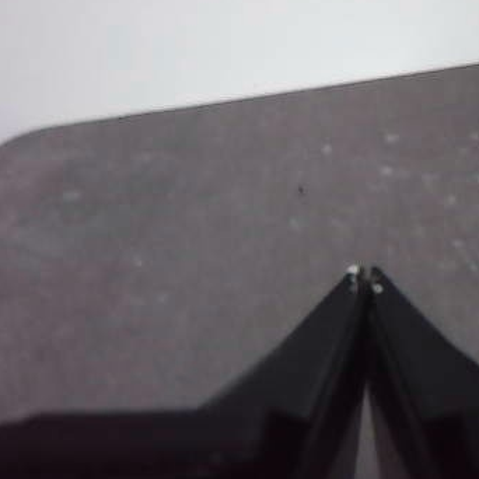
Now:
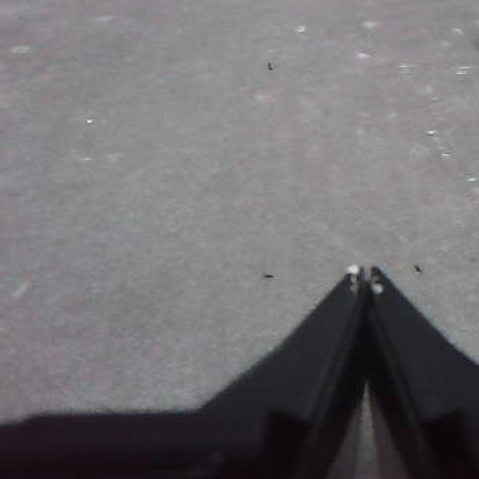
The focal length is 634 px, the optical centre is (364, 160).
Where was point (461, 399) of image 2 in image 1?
on the gripper
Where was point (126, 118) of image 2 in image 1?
[172, 256]
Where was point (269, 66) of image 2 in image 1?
[300, 190]
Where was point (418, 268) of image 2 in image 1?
hidden
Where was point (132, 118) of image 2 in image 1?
[177, 255]
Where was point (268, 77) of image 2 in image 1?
[299, 202]
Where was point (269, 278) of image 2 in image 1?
hidden
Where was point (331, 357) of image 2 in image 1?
on the gripper
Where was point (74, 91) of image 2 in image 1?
[123, 233]
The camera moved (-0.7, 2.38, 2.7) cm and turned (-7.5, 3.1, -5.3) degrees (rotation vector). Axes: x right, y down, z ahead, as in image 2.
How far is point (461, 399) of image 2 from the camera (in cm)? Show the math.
Same point in image 1: it moves with the camera, so can't triangulate
Depth by eye: about 8.0 cm
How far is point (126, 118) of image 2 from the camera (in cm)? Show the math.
Same point in image 1: (172, 256)
Lens distortion: small
With the camera's turn undone = (172, 256) rotated by (7.5, -3.1, 5.3) degrees = (132, 154)
Shift in y = 154 - 118 = 36 px
Pixels from centre = 154 - 160 = -6 px
Depth = (focal length * move down - pixels from centre * move ahead) / shift = (634 * 2.38 - (-6) * 2.7) / 36 = (1508.92 - (-16.2)) / 36 = 1525.12 / 36 = 42.4 cm
